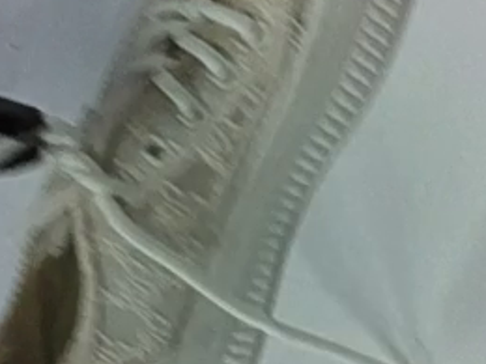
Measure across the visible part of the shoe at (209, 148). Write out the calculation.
Real size ≈ 8.0 cm
Endpoints: (99, 100), (310, 192)
Size in the image = √((310 - 99)² + (192 - 100)²) = 230 px
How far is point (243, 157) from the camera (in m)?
0.20
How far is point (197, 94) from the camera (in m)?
0.20
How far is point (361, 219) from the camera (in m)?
0.22
